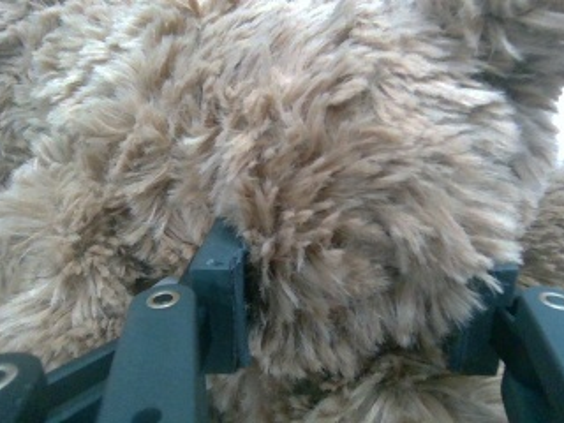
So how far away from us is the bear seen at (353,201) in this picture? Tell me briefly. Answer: 7.3 centimeters, roughly.
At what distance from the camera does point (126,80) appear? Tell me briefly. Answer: The camera is 9.4 centimeters from point (126,80).
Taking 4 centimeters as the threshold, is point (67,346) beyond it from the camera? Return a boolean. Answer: True
